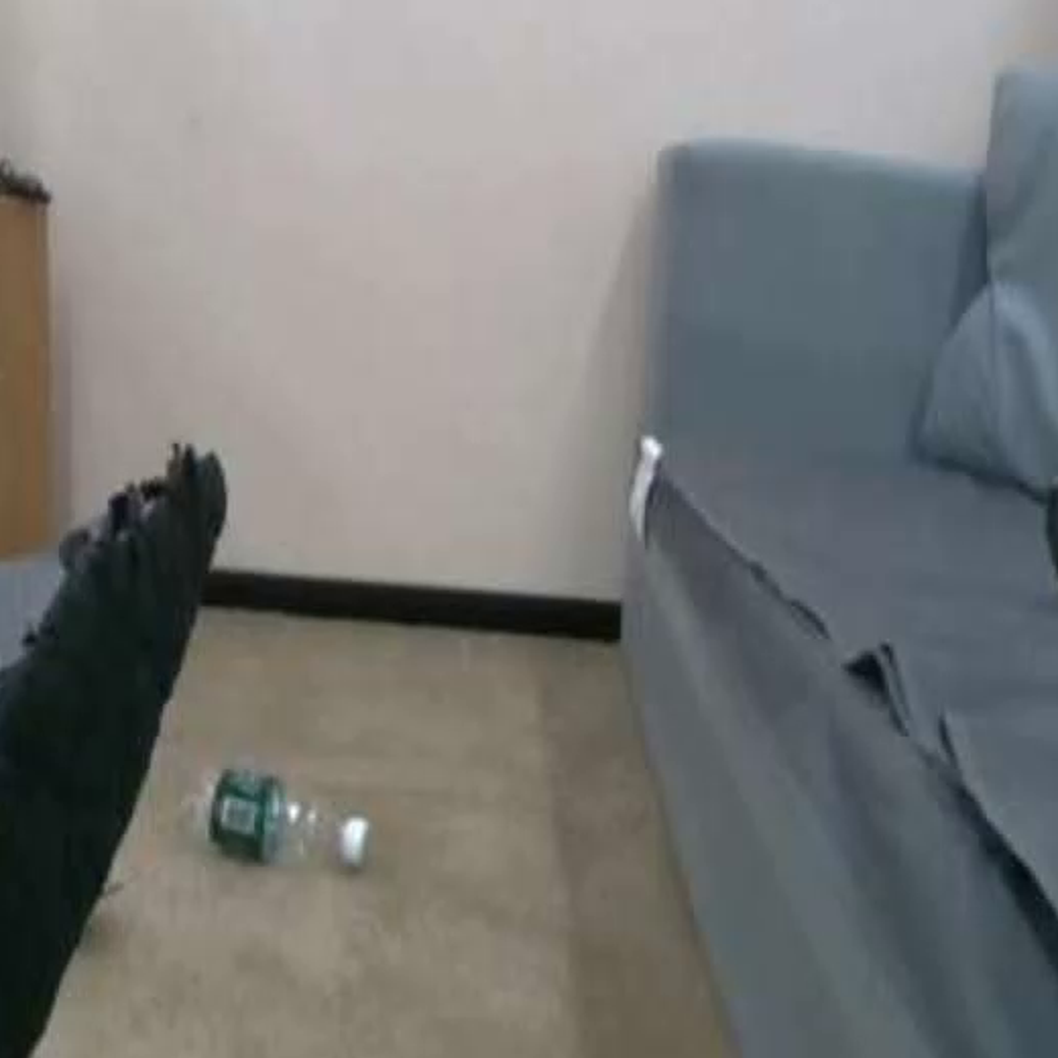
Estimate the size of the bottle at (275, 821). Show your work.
Real size ≈ 16.0 cm
Edges: (203, 807), (366, 840)
Apparent size = √((366 − 203)² + (840 − 807)²) = 166 px
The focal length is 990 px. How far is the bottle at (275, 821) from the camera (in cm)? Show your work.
Depth = focal length × real size ÷ apparent size = 990 × 16.0 ÷ 166 = 95.4 cm
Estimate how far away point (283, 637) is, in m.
1.423
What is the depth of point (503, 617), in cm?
153.5
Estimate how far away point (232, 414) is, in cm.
144.6
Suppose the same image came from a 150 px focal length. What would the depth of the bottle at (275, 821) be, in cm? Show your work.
Depth = focal length × real size ÷ apparent size = 150 × 16.0 ÷ 166 = 14.5 cm
